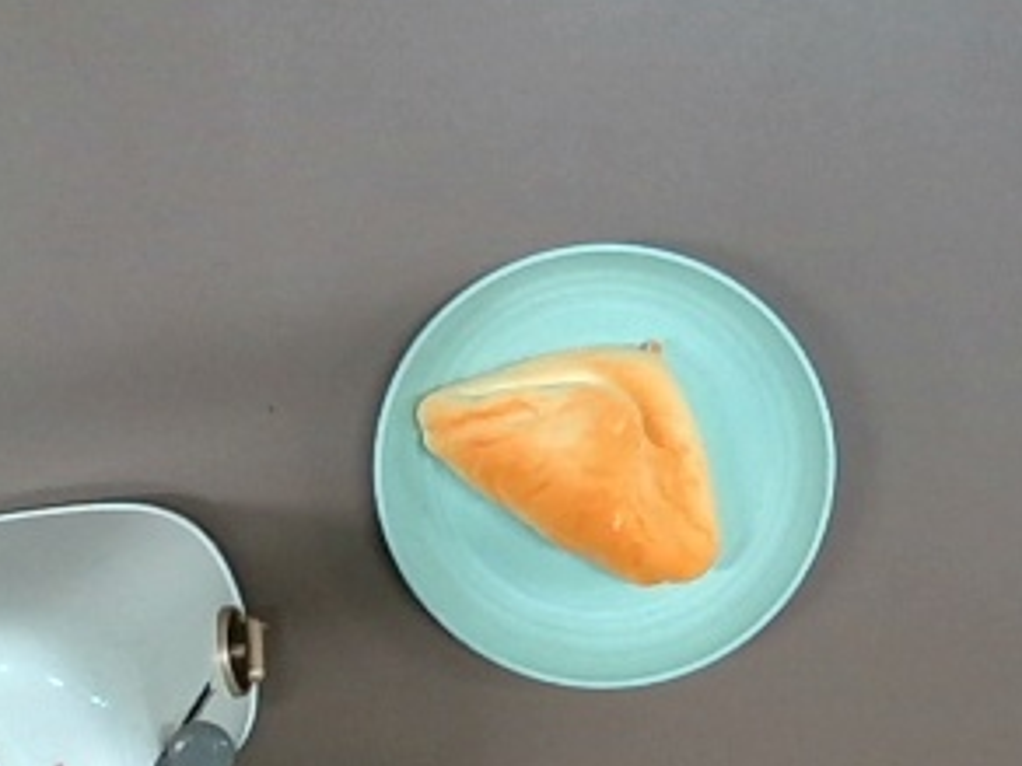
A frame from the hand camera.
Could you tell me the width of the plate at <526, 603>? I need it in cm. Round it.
20 cm or so.
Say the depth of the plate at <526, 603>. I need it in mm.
Looks like 616 mm.
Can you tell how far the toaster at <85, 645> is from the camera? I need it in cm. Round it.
48 cm, roughly.
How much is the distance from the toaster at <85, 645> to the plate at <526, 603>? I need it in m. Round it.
Estimated: 0.21 m.
